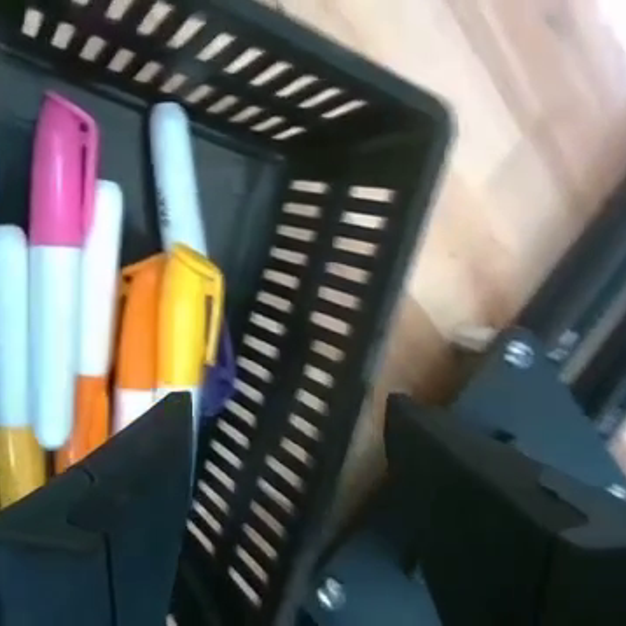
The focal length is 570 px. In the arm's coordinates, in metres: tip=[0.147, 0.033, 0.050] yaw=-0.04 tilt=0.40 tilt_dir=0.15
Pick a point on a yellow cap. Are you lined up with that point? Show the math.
Yellow cap: at (189, 317)
Spot straight below the gripper: (204, 331)
Error right in the picture ≈ -0.004 m
Error up in the picture ≈ 0.005 m
Picture right, in the arm's axes = (cos(yaw), sin(yaw)) = (cos(-0.04), sin(-0.04)) = (0.999, -0.040)
Picture up, in the arm's axes = (-sin(yaw), cos(yaw)) = (0.040, 0.999)
Move = error right × picture right + error up × picture up = -0.004 × (0.999, -0.040) + 0.005 × (0.040, 0.999) = (-0.004, 0.005) m
Goal = tip + move = (0.147, 0.033) + (-0.004, 0.005) = (0.143, 0.038) m
Distance to move = √((-0.004)² + 0.005²) = 0.006 m
Lined up (within 0.02 m)? 0.006 < 0.02, so yes
